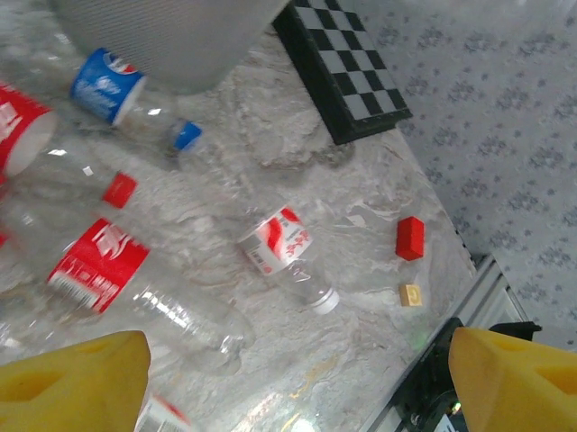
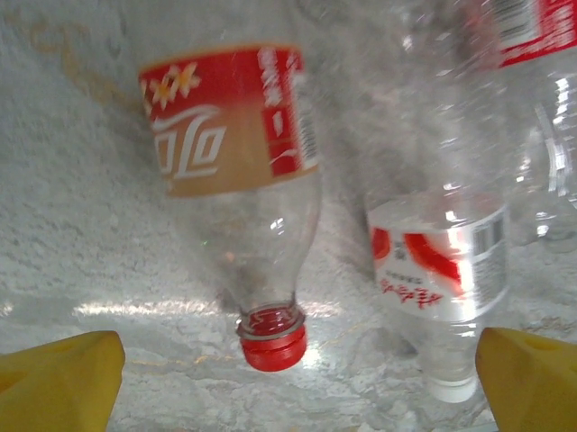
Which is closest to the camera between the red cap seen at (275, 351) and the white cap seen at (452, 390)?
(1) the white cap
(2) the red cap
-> 2
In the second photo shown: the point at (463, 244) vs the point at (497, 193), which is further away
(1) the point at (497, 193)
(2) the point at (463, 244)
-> 1
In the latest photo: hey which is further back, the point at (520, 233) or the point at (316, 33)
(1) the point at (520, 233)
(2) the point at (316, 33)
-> 1
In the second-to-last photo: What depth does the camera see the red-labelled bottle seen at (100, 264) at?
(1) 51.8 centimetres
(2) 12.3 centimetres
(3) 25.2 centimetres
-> 3
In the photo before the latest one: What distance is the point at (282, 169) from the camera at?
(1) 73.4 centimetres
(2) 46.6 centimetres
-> 2
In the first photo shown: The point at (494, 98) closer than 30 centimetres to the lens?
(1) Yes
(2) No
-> 2
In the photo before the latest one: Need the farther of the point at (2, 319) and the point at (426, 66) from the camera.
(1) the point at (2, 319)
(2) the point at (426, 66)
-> 2
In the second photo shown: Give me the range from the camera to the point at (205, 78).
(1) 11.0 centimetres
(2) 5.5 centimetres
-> 1
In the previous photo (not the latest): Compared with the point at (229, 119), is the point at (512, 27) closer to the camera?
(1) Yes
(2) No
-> 2
